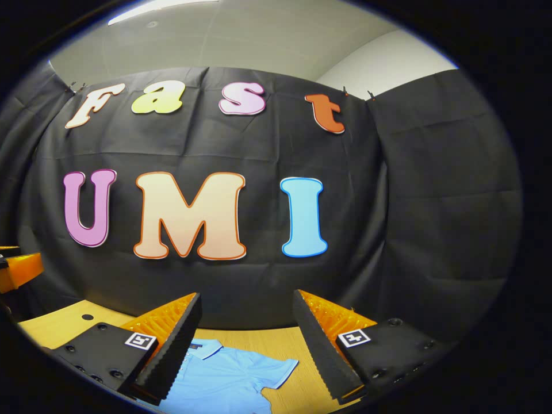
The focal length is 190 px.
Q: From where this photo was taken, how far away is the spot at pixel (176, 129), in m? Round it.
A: 0.55 m
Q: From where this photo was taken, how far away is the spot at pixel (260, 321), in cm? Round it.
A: 54 cm
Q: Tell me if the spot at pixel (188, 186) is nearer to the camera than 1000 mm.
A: yes
